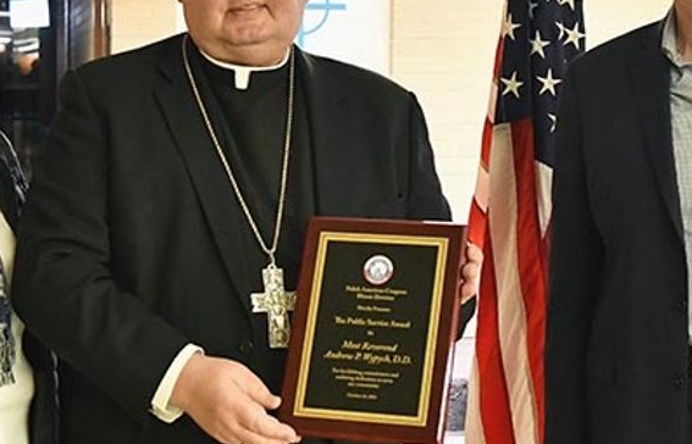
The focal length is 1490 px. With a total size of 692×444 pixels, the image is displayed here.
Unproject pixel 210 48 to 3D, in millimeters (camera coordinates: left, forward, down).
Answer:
(188, 2081, -242)

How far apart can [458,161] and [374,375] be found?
5674mm

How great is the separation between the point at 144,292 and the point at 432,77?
555cm

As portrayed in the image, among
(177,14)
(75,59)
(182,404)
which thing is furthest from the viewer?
(75,59)

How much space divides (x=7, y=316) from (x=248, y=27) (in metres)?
0.56

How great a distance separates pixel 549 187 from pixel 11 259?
1.32 meters

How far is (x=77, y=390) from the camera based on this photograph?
2055mm

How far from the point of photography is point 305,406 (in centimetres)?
187

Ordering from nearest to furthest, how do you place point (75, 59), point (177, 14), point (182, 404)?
point (182, 404), point (177, 14), point (75, 59)

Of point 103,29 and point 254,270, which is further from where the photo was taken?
point 103,29

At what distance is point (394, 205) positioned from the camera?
211 cm

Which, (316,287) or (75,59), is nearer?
(316,287)

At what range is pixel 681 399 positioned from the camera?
6.63ft

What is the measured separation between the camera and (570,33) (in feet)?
10.6

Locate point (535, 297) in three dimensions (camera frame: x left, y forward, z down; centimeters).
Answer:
(-40, 318, 16)

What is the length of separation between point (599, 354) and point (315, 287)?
1.54 feet

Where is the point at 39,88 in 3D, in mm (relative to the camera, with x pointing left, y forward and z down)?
(2258, 11024, -984)

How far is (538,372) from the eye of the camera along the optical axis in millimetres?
3195

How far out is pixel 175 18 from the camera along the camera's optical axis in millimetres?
7220

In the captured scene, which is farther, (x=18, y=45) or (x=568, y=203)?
(x=18, y=45)

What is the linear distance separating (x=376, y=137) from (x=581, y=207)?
1.05 ft

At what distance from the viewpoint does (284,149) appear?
2.09 m

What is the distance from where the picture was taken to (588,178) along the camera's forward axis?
2.15 m
